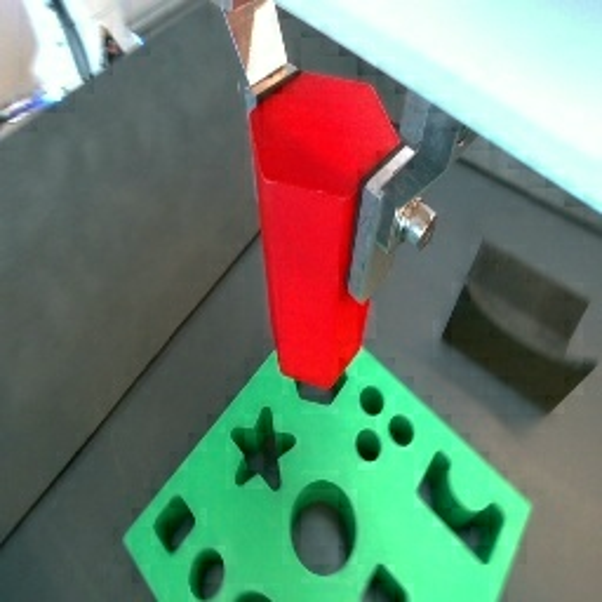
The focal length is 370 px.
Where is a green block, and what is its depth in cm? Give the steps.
Location: (424, 516)
Endpoints: (172, 476), (499, 476)
Apparent span = 499 - 172 = 327 px
Physical span ≈ 26.7 cm
Distance from the camera = focal length * physical span / apparent span = 370 * 26.7 / 327 = 30.2 cm
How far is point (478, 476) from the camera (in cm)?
29.8
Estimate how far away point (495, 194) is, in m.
0.525
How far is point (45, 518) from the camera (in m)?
0.330
